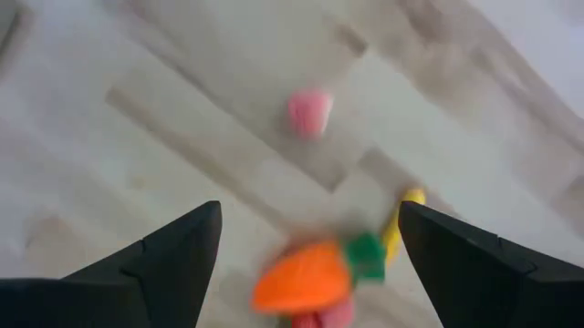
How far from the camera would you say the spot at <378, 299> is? 22.0 centimetres
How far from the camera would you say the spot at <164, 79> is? 18.5 centimetres
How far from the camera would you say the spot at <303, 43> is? 18.3 centimetres
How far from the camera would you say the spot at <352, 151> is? 19.7 centimetres
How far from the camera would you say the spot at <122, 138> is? 19.2 centimetres
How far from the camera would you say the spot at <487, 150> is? 19.9 centimetres
